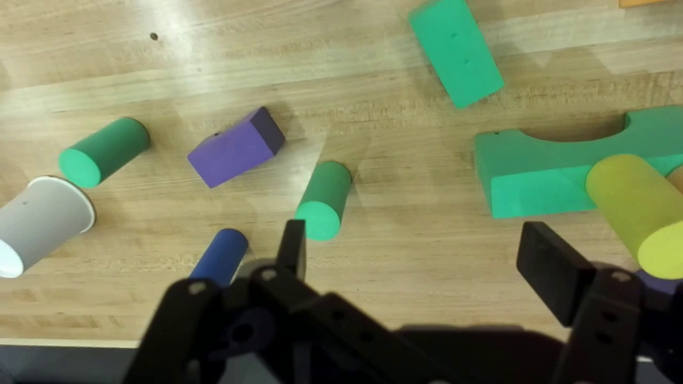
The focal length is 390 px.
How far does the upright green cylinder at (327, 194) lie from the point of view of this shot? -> 325 mm
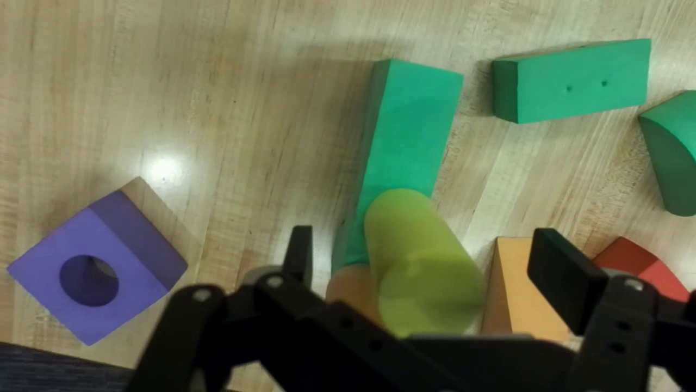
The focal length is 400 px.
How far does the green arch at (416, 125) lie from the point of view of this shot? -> 197 mm
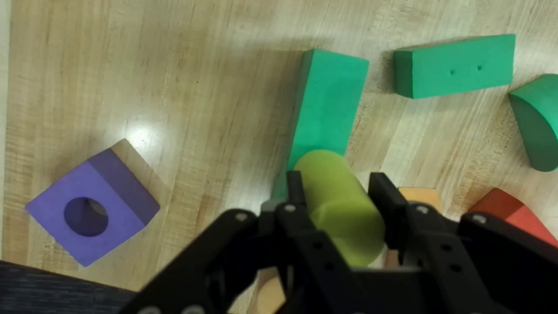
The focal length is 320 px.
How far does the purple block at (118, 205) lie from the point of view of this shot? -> 271 mm
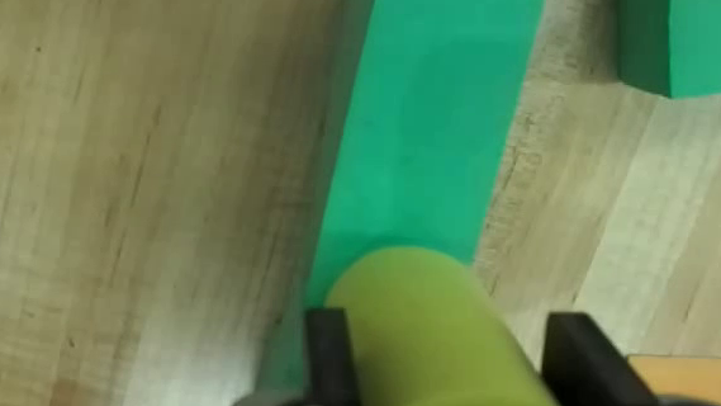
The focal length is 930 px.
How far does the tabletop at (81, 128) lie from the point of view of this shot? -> 284 mm
